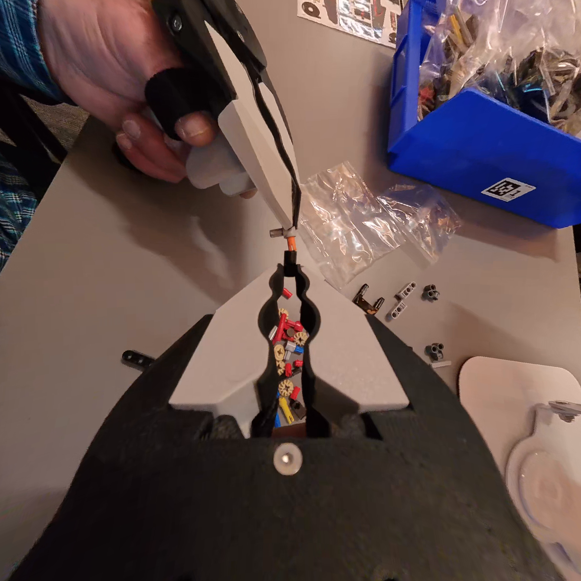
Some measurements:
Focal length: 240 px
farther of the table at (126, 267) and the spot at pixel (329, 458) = the table at (126, 267)
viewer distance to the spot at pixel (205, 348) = 79 mm
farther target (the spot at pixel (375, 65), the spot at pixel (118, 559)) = the spot at pixel (375, 65)
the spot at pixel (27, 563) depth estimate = 40 mm
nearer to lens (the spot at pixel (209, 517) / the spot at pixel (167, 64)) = the spot at pixel (209, 517)
